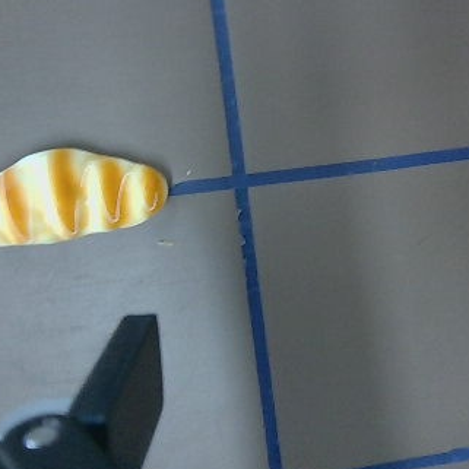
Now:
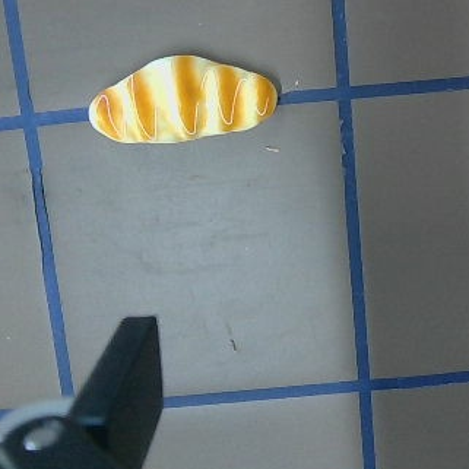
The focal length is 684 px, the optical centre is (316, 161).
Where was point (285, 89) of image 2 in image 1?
[177, 180]
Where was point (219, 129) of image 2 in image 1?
[104, 226]
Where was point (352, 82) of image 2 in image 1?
[248, 170]
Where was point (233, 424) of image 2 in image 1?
out of view
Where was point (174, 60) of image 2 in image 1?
[50, 155]
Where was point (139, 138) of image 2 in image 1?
[13, 240]
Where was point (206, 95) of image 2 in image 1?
[87, 192]
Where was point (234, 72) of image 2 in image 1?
[118, 165]
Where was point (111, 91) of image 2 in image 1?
out of view
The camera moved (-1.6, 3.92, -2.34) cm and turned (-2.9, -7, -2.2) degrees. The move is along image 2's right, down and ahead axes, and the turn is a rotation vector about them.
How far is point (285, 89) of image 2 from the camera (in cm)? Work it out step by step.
Match in image 1: (177, 180)
Lens distortion: small
Corrected for the turn = (177, 180) rotated by (2.9, 7, 2.2) degrees = (262, 142)
Disparity in y = 142 − 89 = 53 px
Pixels from centre = 142 − 161 = -19 px
Depth = (focal length × move down − pixels from centre × move ahead) / disparity = (684 × 3.92 − (-19) × (-2.34)) / 53 = (2681.28 − 44.46) / 53 = 2636.82 / 53 = 49.8 cm
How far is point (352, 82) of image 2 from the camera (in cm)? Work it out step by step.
Match in image 1: (248, 170)
Lens distortion: small
Corrected for the turn = (248, 170) rotated by (2.9, 7, 2.2) degrees = (332, 134)
Disparity in y = 134 − 82 = 52 px
Pixels from centre = 134 − 161 = -27 px
Depth = (focal length × move down − pixels from centre × move ahead) / disparity = (684 × 3.92 − (-27) × (-2.34)) / 52 = (2681.28 − 63.18) / 52 = 2618.1 / 52 = 50.3 cm
